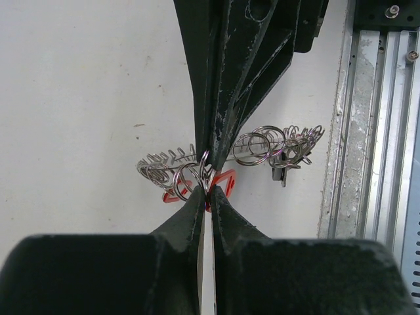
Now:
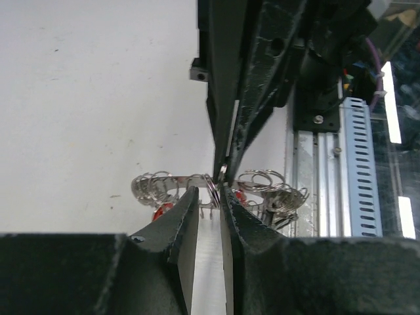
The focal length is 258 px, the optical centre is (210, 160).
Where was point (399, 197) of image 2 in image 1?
out of view
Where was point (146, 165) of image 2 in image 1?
[169, 87]
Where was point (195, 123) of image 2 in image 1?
hidden
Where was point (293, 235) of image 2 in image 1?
[340, 164]
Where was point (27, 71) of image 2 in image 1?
out of view
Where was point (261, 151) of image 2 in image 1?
[308, 62]
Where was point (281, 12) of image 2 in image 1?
moved
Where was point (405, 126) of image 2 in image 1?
out of view
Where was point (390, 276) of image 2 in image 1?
on the gripper
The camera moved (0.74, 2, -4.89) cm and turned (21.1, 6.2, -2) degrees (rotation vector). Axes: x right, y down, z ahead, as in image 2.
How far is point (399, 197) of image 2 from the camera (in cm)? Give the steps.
In image 1: out of view, so can't triangulate
Depth ≈ 34.7 cm
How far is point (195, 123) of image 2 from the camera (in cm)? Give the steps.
In image 1: hidden, so can't triangulate
Depth ≈ 40.8 cm
